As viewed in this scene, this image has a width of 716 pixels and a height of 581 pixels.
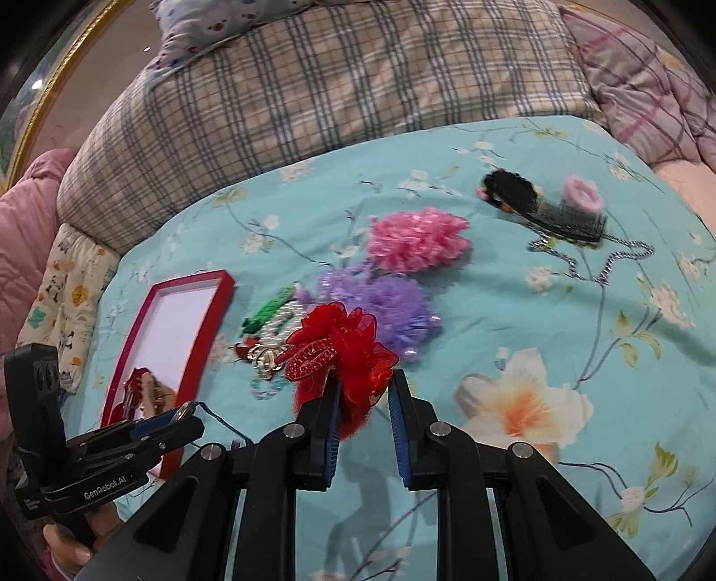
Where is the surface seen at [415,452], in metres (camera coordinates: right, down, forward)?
(0.015, 0.042, 0.070)

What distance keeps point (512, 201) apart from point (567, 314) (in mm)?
132

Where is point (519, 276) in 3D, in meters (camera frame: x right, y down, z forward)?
(0.130, -0.025, 0.203)

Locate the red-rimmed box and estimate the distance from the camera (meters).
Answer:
(219, 291), 0.327 meters

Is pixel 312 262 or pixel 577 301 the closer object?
pixel 577 301

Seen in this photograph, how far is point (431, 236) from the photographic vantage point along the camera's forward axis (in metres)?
0.21

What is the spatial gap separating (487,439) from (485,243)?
176 mm

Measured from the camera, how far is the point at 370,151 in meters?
0.40

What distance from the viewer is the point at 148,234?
0.52 meters

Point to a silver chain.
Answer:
(607, 270)

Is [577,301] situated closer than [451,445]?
No

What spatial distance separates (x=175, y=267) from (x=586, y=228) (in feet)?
2.00

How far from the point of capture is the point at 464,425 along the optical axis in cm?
16.0

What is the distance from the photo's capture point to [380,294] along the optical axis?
0.22 m

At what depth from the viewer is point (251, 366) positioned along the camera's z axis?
0.28 m

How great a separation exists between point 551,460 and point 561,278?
14.2cm

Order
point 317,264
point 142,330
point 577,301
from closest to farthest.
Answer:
point 577,301 → point 317,264 → point 142,330

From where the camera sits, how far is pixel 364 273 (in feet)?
0.86

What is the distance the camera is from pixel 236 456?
0.07 meters
